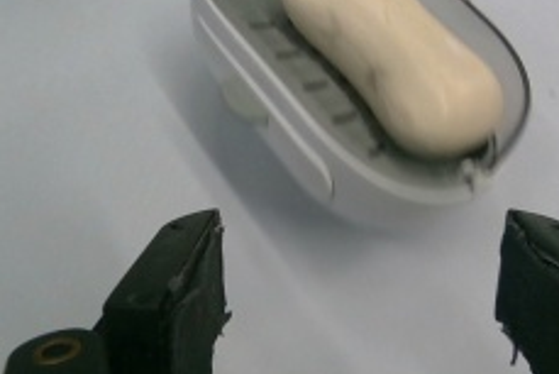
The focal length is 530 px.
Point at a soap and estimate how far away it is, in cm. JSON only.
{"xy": [425, 84], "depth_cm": 16.0}
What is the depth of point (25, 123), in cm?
21.9
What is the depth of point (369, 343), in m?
0.196
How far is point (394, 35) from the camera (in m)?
0.166
